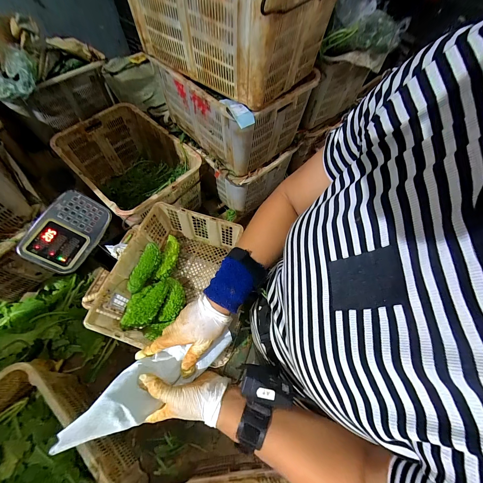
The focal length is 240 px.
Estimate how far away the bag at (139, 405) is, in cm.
33.8
